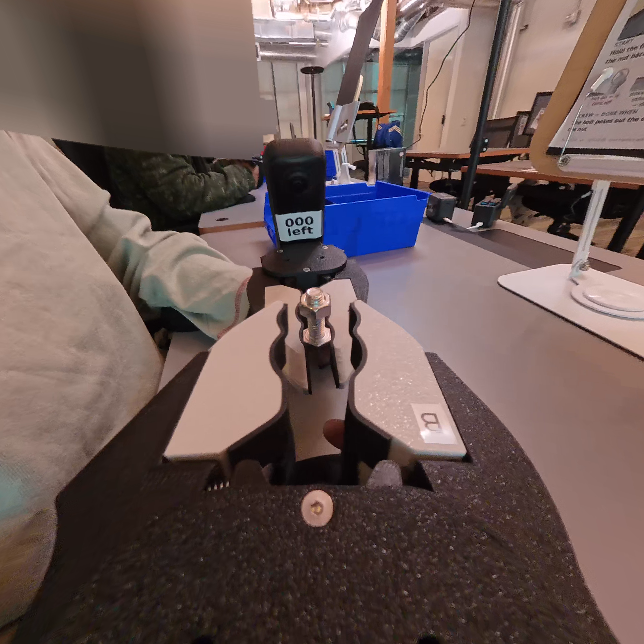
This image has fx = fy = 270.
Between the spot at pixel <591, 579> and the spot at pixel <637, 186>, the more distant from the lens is the spot at pixel <637, 186>.
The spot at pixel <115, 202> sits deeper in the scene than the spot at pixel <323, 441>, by 65.3 cm.
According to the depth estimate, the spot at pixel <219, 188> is 87.7 cm from the camera.
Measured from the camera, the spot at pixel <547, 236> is 58.4 cm away.
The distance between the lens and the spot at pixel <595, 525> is 16.0 cm.
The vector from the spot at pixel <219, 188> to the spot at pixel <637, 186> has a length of 180.8 cm.
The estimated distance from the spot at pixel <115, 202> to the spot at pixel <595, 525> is 119.5 cm.
